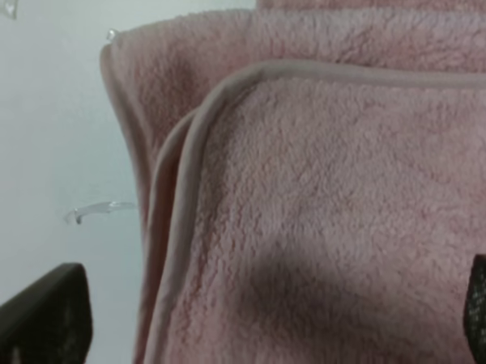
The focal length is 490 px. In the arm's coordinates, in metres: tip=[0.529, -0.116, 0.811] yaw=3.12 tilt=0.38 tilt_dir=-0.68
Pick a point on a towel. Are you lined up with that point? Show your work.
Towel: pixel (324, 202)
Spot straight below the gripper: (315, 240)
Offset right in the picture ~ 0.002 m
Offset up in the picture ~ 0.012 m
Picture right, in the arm's axes = (cos(yaw), sin(yaw)) = (cos(3.12), sin(3.12)) = (-1.000, 0.022)
Picture up, in the arm's axes = (-sin(yaw), cos(yaw)) = (-0.022, -1.000)
Move = offset right * picture right + offset up * picture up = 0.002 * (-1.000, 0.022) + 0.012 * (-0.022, -1.000) = (-0.002, -0.012) m
Target = tip + move = (0.529, -0.116) + (-0.002, -0.012) = (0.527, -0.128) m
Length of the move = sqrt((-0.002)**2 + (-0.012)**2) = 0.012 m
Lined up (within 0.02 m)? 0.012 < 0.02, so yes
